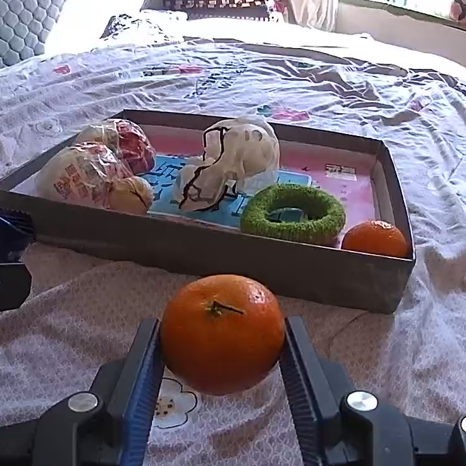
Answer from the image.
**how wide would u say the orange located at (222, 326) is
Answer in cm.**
3.5 centimeters

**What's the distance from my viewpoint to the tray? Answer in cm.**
37.9 centimeters

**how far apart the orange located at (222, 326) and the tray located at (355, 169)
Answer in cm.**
32.0 centimeters

